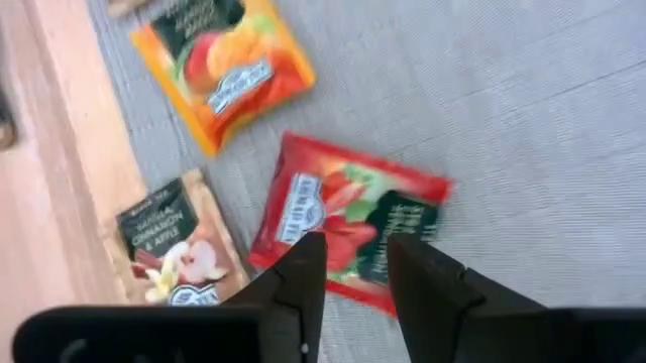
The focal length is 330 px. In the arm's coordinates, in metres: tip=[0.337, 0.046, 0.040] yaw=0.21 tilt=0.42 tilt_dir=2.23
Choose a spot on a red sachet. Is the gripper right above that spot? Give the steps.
Red sachet: pixel (348, 216)
Where the gripper would land: (364, 226)
Error right in the picture: about -0.007 m
Error up in the picture: about 0.005 m
Picture right, in the arm's axes = (cos(yaw), sin(yaw)) = (cos(0.21), sin(0.21)) = (0.978, 0.208)
Picture up, in the arm's axes = (-sin(yaw), cos(yaw)) = (-0.208, 0.978)
Move = error right * picture right + error up * picture up = -0.007 * (0.978, 0.208) + 0.005 * (-0.208, 0.978) = (-0.008, 0.003) m
Goal = tip + move = (0.337, 0.046) + (-0.008, 0.003) = (0.329, 0.049) m
Length of the move = sqrt((-0.008)^2 + 0.003^2) = 0.009 m
Lined up (within 0.02 m)? 0.009 < 0.02, so yes
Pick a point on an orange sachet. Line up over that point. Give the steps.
Orange sachet: pixel (224, 71)
Where the gripper would land: (364, 226)
Error right in the picture: about -0.066 m
Error up in the picture: about 0.072 m
Picture right, in the arm's axes = (cos(yaw), sin(yaw)) = (cos(0.21), sin(0.21)) = (0.978, 0.208)
Picture up, in the arm's axes = (-sin(yaw), cos(yaw)) = (-0.208, 0.978)
Move = error right * picture right + error up * picture up = -0.066 * (0.978, 0.208) + 0.072 * (-0.208, 0.978) = (-0.080, 0.057) m
Goal = tip + move = (0.337, 0.046) + (-0.080, 0.057) = (0.257, 0.103) m
Length of the move = sqrt((-0.080)^2 + 0.057^2) = 0.098 m
Lined up before the move (within 0.02 m)? 0.098 >= 0.02, so no
